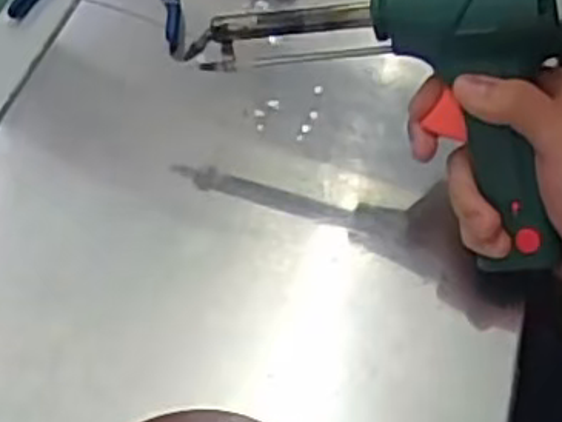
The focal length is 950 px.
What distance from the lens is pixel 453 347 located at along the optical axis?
0.450 metres

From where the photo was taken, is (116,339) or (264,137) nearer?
(116,339)

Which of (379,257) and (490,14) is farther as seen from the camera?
(379,257)

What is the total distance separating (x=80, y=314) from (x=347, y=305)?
12.7 cm

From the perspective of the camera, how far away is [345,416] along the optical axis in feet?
1.402

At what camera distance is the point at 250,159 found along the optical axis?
22.43 inches

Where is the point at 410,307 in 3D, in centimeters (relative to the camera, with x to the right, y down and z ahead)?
(6.3, 4.6, 46.3)

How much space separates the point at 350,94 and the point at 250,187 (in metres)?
0.084

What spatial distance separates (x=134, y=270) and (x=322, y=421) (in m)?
0.125

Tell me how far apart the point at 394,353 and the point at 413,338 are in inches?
0.49

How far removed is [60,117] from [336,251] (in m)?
0.182

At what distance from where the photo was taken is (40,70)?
0.551m

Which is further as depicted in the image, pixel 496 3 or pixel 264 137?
pixel 264 137

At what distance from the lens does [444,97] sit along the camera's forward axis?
450 mm

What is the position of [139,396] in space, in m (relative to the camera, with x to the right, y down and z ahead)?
(-0.063, 0.082, 0.439)

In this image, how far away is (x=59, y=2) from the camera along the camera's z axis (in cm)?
59.9

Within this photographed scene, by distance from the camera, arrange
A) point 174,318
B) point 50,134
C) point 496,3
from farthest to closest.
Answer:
point 50,134 > point 174,318 > point 496,3

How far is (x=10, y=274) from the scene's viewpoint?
479mm

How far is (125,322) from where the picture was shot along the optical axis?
0.466m

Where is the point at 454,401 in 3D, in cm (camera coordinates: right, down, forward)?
(7.8, 8.5, 43.3)

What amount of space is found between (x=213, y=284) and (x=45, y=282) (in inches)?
3.21

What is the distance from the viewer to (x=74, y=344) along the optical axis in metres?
0.457

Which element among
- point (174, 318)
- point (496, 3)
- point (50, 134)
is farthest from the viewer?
point (50, 134)
